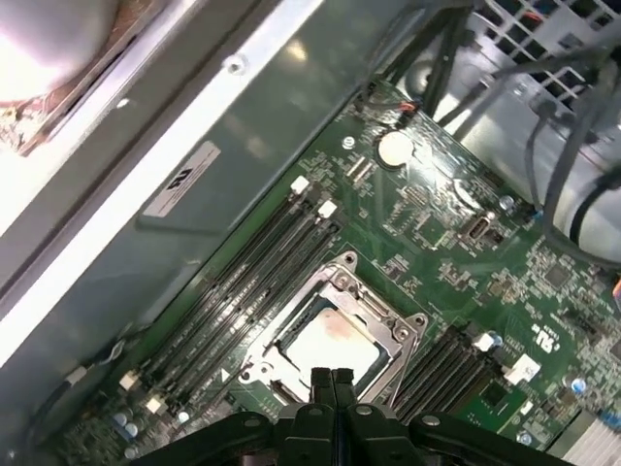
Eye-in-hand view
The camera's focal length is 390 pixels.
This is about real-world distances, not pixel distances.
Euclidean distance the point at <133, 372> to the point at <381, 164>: 18.8 cm.
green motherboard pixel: <437, 223>
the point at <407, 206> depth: 23.0 cm.
